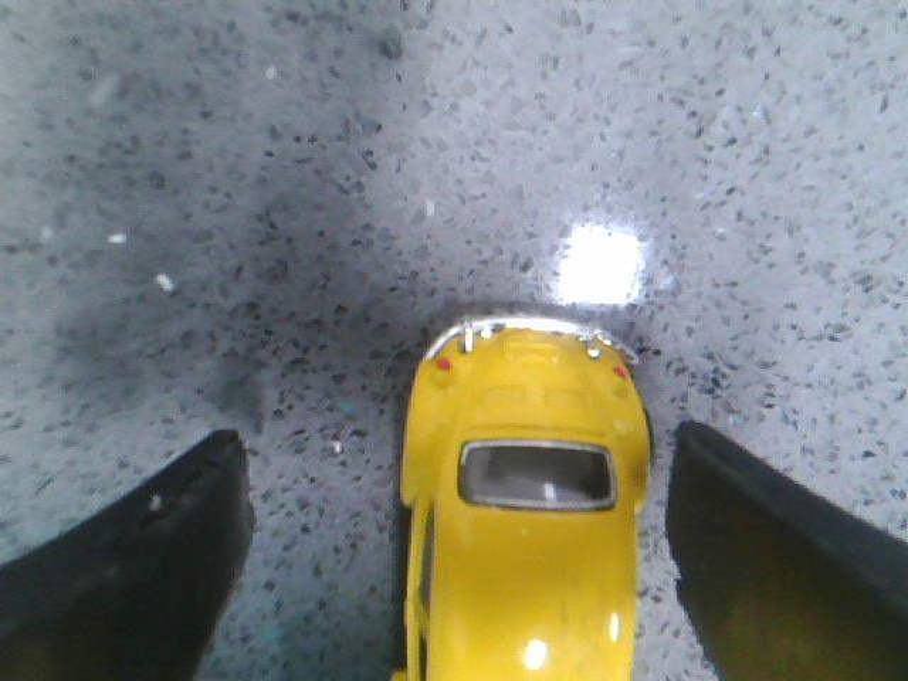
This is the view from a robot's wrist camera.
Need to align with the yellow beetle at (525, 474): what's my horizontal and vertical correction? Report lengths in millimetres. -> right: 11 millimetres, up: 9 millimetres
